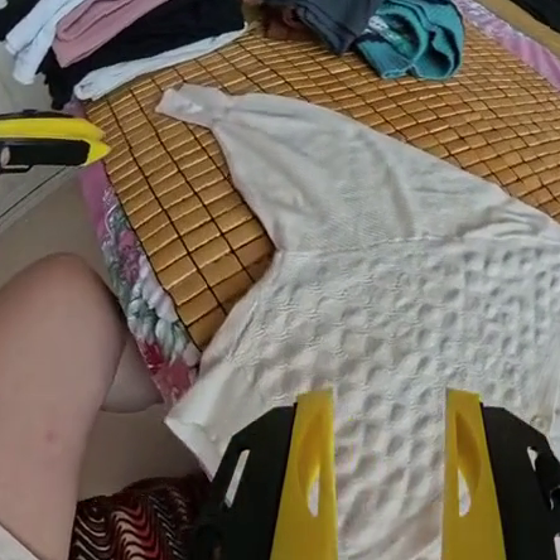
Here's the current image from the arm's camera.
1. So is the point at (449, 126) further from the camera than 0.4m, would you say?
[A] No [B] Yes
B
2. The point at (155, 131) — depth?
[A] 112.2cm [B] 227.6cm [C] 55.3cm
C
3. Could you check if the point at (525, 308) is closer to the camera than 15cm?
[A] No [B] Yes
A
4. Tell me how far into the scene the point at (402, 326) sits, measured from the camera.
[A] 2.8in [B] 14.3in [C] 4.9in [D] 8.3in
B
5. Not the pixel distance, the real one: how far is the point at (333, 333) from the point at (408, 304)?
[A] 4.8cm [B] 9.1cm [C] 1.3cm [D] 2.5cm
B
